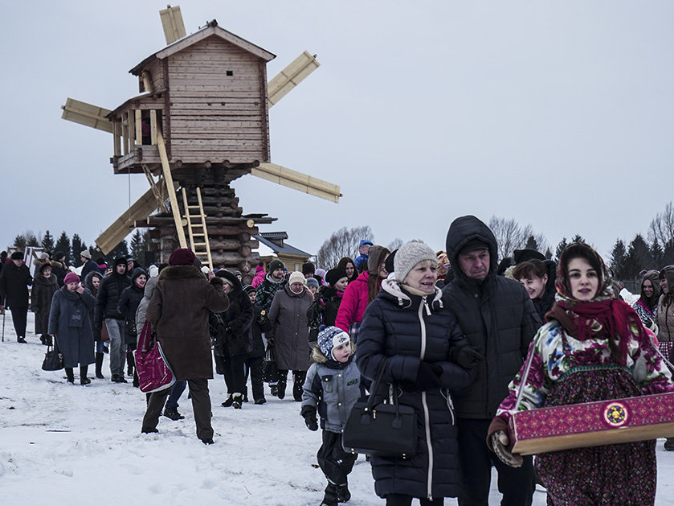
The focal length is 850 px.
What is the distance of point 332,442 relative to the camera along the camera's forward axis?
6.76 m

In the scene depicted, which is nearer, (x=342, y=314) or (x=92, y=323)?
(x=342, y=314)

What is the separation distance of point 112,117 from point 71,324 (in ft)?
49.2

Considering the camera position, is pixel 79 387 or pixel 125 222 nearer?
pixel 79 387

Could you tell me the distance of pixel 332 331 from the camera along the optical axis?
23.5ft

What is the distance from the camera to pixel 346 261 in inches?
478

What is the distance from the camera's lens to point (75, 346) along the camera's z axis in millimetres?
13924

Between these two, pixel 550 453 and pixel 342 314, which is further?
pixel 342 314

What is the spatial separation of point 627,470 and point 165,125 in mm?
22934

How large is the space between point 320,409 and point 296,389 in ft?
19.5

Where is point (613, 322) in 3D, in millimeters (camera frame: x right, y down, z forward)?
(1281, 321, 4005)

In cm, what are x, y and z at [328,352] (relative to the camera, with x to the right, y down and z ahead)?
(-7, 81, 694)

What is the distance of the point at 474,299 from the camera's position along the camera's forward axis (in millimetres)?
5113

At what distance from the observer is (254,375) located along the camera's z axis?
12.3 meters

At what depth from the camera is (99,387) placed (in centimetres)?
1364

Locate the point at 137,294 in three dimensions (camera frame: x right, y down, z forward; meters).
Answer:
(-3.19, 0.67, 13.56)

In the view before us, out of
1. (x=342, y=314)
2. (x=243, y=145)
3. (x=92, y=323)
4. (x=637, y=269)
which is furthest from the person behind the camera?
(x=637, y=269)

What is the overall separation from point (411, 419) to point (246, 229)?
2311 cm

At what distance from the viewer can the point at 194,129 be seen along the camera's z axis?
2559 centimetres

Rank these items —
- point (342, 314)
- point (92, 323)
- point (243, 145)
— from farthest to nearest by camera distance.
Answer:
point (243, 145) → point (92, 323) → point (342, 314)

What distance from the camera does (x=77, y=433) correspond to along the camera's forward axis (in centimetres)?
913

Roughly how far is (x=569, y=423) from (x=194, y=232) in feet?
75.7

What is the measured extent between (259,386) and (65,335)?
3644mm
